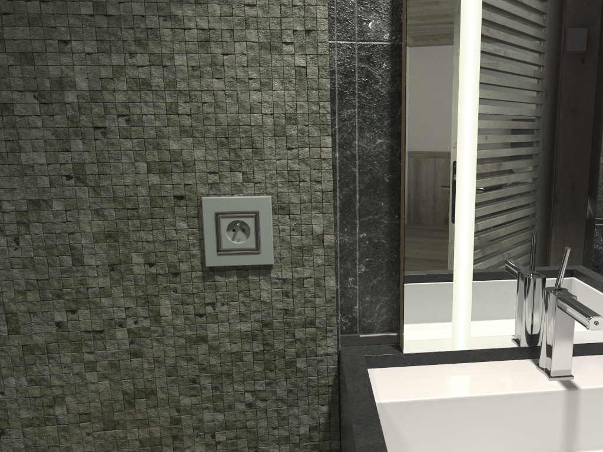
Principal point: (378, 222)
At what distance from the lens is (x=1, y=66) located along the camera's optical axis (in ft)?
2.79

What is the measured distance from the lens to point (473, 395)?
89 centimetres

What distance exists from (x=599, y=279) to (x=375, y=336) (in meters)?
0.46

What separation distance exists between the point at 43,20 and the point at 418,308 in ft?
2.66

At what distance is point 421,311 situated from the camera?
38.6 inches

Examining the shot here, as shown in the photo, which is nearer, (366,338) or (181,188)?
(181,188)

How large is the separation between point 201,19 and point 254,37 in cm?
9

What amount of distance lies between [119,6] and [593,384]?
1.05 meters

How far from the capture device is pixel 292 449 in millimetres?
1043

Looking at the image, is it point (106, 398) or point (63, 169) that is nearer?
point (63, 169)

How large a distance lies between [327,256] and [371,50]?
39cm

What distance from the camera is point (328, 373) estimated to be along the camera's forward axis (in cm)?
102

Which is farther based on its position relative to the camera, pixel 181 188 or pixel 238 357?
pixel 238 357

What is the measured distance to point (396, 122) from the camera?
0.96 meters

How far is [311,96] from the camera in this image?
0.93m

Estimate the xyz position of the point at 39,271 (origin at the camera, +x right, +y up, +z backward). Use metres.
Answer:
(-0.60, -0.09, -0.92)

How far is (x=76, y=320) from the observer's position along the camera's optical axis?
3.09ft

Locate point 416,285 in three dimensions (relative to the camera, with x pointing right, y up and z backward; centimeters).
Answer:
(7, -12, -97)

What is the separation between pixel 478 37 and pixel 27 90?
0.77 m

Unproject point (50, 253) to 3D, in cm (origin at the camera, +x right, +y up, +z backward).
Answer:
(-58, -6, -91)

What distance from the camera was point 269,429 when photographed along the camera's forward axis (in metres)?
1.03
